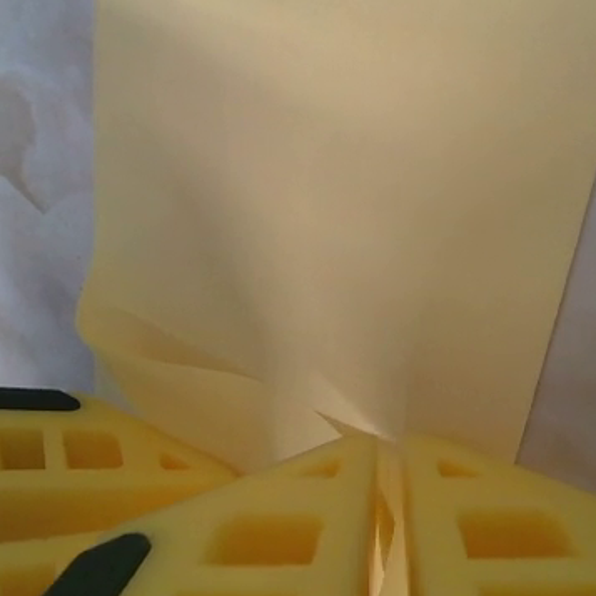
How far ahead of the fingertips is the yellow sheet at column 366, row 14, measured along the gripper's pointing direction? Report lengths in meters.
Approximately 0.024 meters.
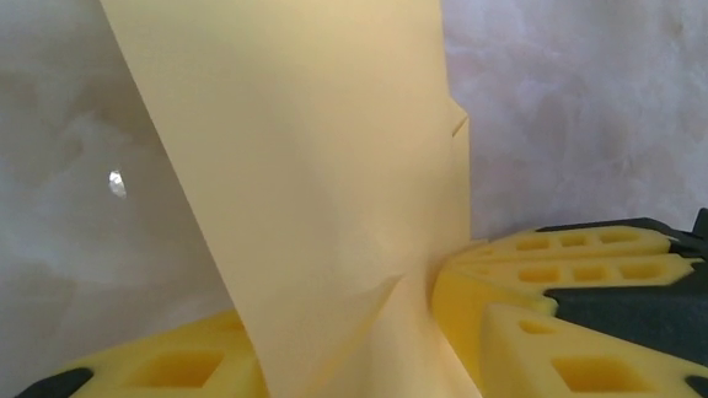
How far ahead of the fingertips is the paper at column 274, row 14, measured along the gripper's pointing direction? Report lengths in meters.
Approximately 0.038 meters.
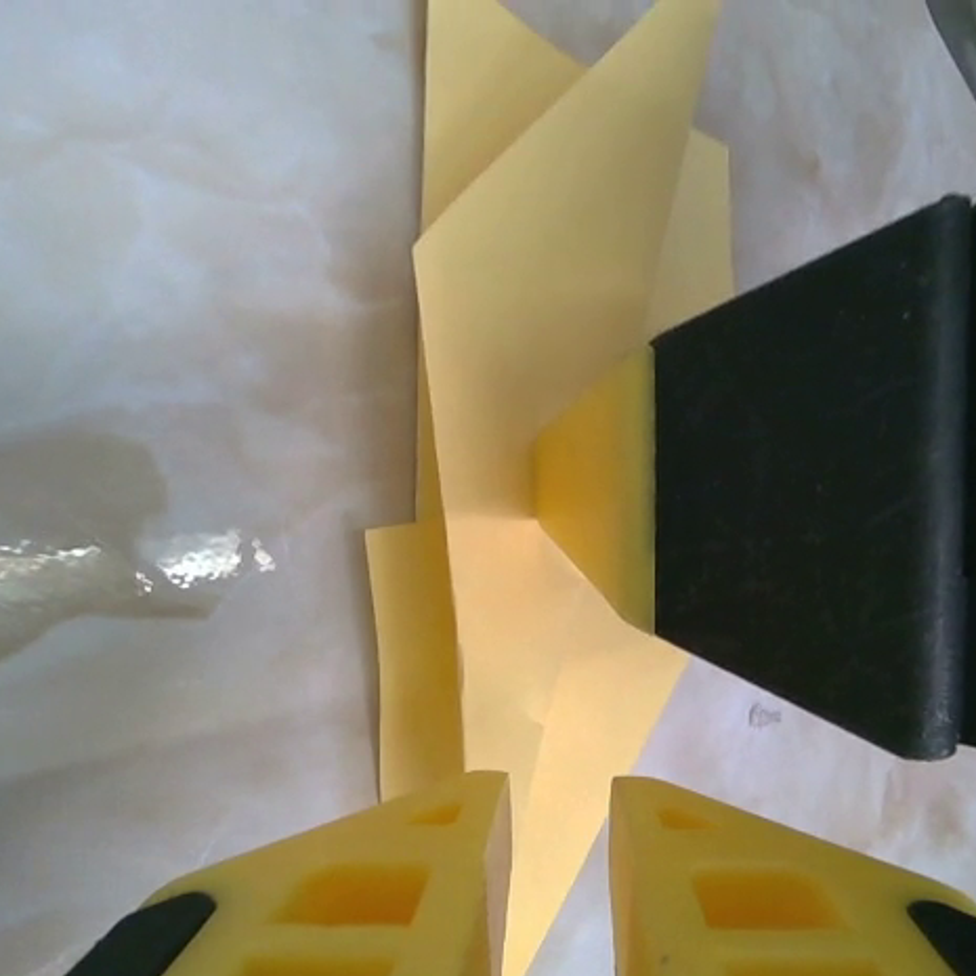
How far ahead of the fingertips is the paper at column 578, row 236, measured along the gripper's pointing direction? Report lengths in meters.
Approximately 0.104 meters.
